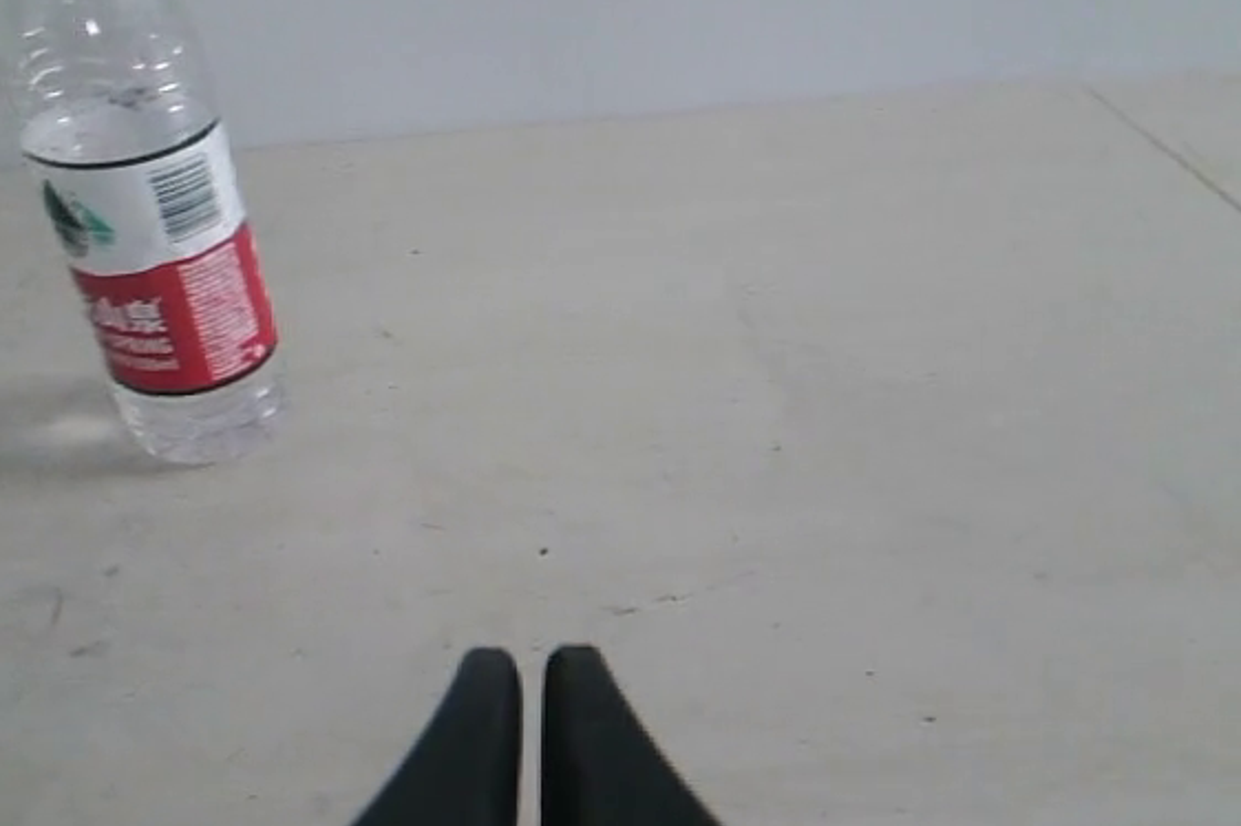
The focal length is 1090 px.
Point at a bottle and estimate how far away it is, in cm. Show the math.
Pixel: (153, 237)
Edges: (50, 220), (231, 155)
Span in pixels = √((231 − 50)² + (220 − 155)²) = 192 px
Real span ≈ 6.3 cm
Distance = focal length × real span ÷ span in pixels = 1090 × 6.3 ÷ 192 = 35.8 cm
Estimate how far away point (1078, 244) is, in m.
0.505
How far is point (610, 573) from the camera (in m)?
0.359
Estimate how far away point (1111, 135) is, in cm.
59.1
